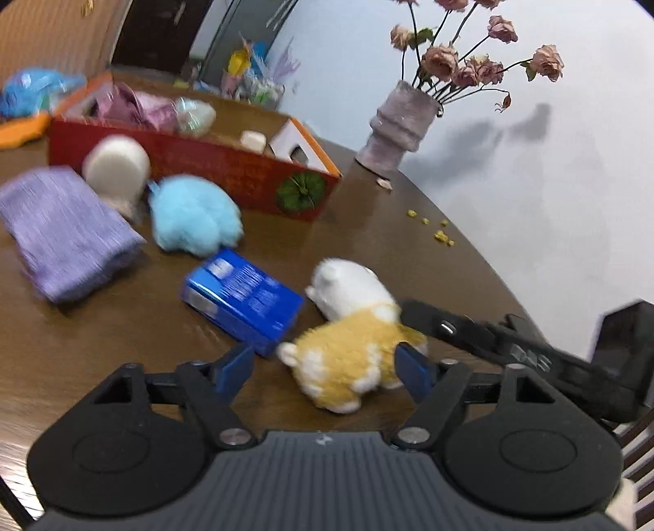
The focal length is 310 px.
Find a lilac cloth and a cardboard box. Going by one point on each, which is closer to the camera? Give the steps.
Lilac cloth: at (73, 240), depth ~ 15.7 cm
Cardboard box: at (228, 290), depth ~ 20.1 cm
Comparison: 15.7 < 20.1
Closer: lilac cloth
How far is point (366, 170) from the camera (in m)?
0.709
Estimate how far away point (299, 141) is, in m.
0.439
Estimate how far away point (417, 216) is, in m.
0.621
